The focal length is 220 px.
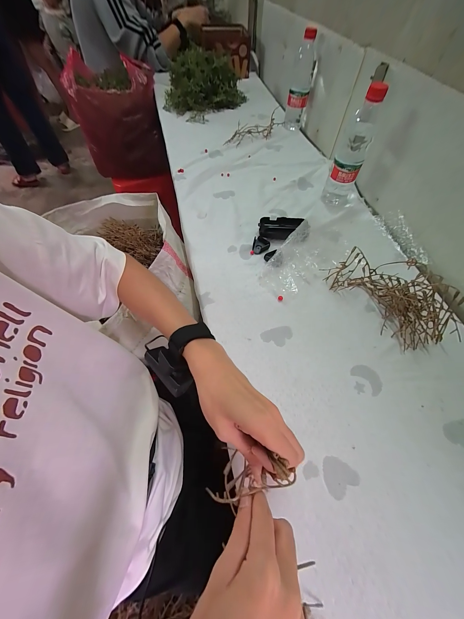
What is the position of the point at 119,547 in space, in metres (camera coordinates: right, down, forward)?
(-0.134, 0.285, 0.267)

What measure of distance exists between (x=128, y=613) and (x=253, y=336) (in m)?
0.731

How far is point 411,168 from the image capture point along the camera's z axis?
0.462m

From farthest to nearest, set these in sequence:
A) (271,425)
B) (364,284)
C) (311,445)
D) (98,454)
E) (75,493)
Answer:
(364,284) → (311,445) → (98,454) → (75,493) → (271,425)

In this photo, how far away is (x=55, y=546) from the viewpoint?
0.201m

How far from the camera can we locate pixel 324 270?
438 millimetres

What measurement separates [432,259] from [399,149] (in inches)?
9.91

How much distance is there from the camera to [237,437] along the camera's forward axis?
22.9 centimetres

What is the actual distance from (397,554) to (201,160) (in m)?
0.919

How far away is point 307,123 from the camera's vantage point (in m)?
0.755

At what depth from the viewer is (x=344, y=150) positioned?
48.0cm

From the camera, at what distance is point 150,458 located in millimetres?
357

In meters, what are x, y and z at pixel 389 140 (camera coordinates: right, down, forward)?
(0.349, -0.372, 0.476)

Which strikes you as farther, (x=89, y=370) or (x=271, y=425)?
(x=89, y=370)

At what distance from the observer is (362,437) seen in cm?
30.9

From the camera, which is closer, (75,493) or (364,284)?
(75,493)

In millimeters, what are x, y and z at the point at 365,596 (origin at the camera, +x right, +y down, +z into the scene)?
(146, 311, 235)

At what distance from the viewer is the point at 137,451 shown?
1.094 ft

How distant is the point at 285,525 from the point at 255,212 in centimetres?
55.0

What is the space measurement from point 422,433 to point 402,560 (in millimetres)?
149

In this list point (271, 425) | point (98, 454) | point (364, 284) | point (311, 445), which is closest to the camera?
point (271, 425)

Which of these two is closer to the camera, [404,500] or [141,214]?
[404,500]

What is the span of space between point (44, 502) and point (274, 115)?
1.018 metres
